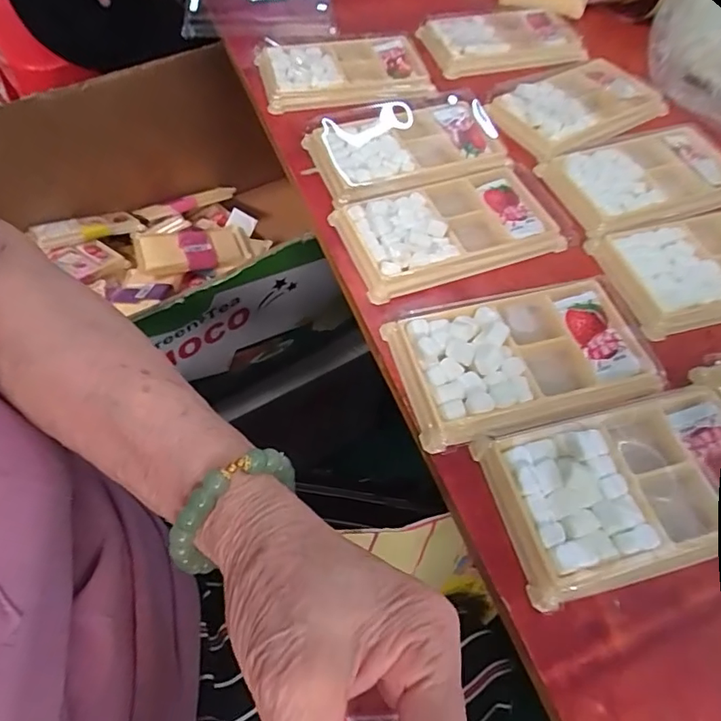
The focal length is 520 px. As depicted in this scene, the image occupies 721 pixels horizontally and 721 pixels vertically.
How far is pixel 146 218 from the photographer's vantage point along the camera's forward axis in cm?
74.3

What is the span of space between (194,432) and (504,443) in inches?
5.76

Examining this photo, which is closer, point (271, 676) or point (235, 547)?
point (271, 676)

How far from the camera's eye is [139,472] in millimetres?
218

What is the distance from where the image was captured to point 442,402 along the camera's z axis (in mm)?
266

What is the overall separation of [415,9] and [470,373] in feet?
1.660

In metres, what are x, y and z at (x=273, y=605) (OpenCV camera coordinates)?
(-0.028, 0.077, 0.164)

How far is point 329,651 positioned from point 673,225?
337 mm

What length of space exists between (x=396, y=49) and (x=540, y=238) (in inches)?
9.32

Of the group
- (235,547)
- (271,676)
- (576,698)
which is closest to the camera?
(271,676)

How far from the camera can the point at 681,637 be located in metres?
0.221

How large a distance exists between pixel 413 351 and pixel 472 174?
158 millimetres

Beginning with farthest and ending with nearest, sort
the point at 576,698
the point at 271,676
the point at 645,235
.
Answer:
1. the point at 645,235
2. the point at 576,698
3. the point at 271,676

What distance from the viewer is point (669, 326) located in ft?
1.013

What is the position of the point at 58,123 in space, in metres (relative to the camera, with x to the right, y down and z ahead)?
(-0.371, -0.291, 0.638)

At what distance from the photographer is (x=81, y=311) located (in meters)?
0.245

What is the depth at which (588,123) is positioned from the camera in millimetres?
405

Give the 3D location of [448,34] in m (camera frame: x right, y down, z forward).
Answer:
(0.079, -0.292, 0.466)

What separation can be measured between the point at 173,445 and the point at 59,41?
864 mm

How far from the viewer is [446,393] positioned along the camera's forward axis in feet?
0.883

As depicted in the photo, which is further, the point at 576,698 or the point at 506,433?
the point at 506,433

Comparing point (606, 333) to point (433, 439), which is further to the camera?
point (606, 333)

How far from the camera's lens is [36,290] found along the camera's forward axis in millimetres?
241
